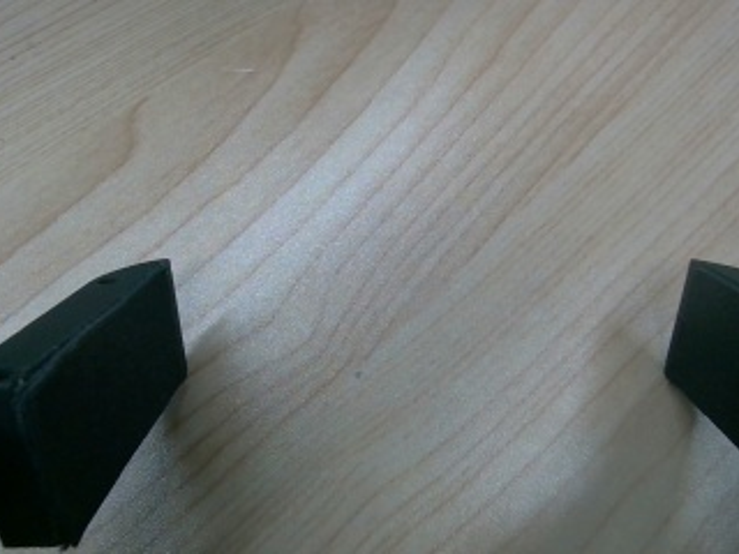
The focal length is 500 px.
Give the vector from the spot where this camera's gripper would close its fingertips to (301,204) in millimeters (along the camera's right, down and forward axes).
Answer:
(-29, -19, 7)

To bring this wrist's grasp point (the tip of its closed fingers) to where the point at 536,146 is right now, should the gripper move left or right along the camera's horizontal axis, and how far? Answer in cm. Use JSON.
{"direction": "right", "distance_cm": 2.9}

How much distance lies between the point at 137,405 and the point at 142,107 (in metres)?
0.088

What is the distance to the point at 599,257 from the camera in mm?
110

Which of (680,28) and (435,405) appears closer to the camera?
(435,405)

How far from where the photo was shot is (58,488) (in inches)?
2.44

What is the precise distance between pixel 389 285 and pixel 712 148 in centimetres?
8.9

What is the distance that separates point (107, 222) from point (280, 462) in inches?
2.72

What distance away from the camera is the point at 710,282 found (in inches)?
2.97

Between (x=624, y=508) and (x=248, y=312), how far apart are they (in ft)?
0.269

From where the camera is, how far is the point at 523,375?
100mm

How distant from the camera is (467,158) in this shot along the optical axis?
0.403 ft

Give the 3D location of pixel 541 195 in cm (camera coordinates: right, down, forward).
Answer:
(4.1, -1.9, 11.8)

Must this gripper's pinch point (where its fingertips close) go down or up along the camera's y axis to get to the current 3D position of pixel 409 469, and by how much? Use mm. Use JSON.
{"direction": "down", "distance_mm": 34}

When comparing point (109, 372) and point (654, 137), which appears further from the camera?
point (654, 137)

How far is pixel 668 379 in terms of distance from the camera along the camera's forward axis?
98 millimetres

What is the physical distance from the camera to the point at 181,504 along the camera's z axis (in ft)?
0.302

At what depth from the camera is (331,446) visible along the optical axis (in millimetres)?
95

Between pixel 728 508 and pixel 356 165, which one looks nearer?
pixel 728 508

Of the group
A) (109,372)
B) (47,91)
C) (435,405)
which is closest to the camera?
(109,372)

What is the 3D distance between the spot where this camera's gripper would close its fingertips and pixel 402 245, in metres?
0.011

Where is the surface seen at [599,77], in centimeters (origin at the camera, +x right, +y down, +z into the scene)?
(6.2, -5.4, 13.3)

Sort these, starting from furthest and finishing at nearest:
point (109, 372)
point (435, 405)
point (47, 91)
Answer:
point (47, 91)
point (435, 405)
point (109, 372)

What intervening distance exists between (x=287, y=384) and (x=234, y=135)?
0.216ft

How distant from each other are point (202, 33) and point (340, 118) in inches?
2.03

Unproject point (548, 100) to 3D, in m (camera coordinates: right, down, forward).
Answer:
(0.047, -0.046, 0.130)

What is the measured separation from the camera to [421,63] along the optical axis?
5.38 inches
